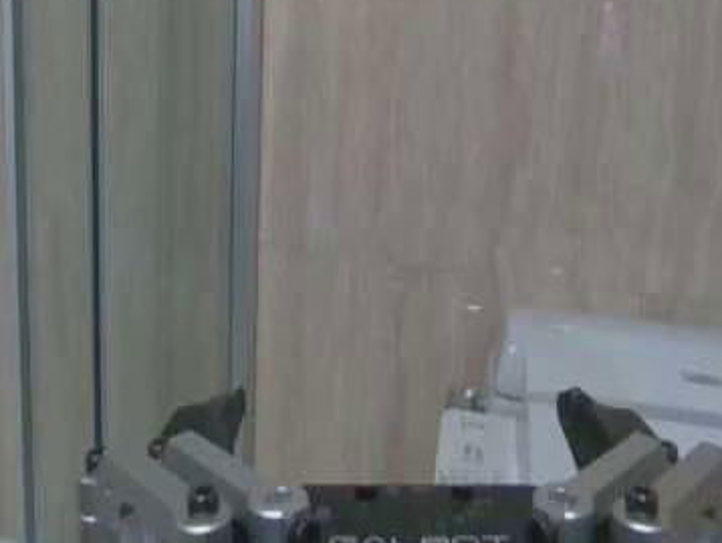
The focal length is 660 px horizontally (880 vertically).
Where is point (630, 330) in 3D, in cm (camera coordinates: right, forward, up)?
(32.9, 80.0, -5.4)

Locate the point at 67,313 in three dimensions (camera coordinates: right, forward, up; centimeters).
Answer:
(-25.2, 56.2, -2.6)

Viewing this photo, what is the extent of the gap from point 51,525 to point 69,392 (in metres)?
0.09

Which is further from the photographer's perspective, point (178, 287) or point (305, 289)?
point (305, 289)

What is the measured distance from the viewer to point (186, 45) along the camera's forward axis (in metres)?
0.80

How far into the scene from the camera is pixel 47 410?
56.6cm

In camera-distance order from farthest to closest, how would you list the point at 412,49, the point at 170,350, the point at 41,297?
the point at 412,49
the point at 170,350
the point at 41,297

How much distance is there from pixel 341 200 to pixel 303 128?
0.10 metres

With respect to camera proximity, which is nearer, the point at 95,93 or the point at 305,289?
the point at 95,93

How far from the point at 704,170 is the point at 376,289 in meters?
0.47

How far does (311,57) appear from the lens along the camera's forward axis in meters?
0.93

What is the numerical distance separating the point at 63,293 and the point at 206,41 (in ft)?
1.30

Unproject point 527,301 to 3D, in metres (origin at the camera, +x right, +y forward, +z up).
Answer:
(0.232, 0.924, -0.032)

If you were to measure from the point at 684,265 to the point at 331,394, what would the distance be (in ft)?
1.70

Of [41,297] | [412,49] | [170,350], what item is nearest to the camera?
[41,297]

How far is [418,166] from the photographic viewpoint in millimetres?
924

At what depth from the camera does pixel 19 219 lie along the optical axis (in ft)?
1.60

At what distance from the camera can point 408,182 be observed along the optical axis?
0.93 metres

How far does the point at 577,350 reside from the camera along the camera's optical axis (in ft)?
2.45

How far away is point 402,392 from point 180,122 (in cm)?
42.2

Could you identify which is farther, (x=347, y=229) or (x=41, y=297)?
(x=347, y=229)

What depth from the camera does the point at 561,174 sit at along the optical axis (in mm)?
895

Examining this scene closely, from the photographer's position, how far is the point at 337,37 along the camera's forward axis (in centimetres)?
92.3
